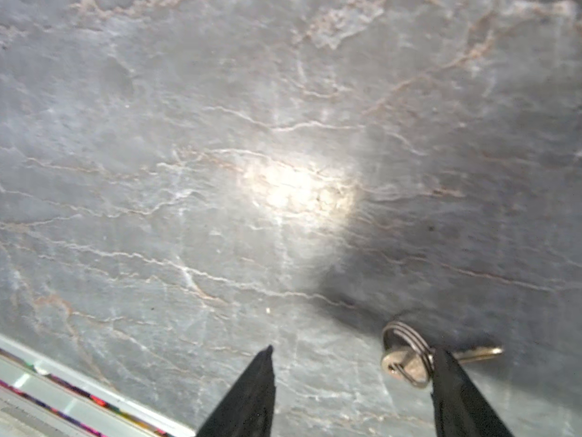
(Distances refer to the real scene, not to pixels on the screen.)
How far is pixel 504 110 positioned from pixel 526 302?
0.175 feet

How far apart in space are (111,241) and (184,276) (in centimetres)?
3.7

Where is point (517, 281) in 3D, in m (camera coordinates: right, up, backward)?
(0.066, -0.017, -0.082)

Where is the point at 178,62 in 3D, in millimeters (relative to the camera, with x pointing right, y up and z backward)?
(-34, 47, -105)

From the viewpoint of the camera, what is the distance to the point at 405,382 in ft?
0.370

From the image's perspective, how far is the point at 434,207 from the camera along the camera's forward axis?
0.280 feet

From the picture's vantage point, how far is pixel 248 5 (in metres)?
0.088

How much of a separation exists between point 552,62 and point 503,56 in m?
0.011

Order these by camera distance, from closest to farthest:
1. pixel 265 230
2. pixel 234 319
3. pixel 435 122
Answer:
pixel 435 122, pixel 265 230, pixel 234 319

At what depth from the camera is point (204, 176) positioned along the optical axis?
11.8cm

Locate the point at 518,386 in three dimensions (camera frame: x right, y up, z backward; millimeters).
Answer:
(73, -51, -94)

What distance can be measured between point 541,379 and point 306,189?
0.093m

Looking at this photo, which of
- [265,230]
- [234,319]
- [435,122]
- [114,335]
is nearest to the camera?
[435,122]

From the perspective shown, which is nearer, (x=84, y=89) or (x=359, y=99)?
(x=359, y=99)

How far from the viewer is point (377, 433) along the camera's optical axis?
0.419ft

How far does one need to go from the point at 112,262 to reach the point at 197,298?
0.044m

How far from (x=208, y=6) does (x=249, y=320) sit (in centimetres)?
10.4

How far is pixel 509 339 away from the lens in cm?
9.0

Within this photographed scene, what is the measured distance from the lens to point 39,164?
0.153 m

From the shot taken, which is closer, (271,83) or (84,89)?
(271,83)

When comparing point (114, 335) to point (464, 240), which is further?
point (114, 335)

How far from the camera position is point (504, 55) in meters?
0.064

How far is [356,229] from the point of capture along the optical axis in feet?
0.325
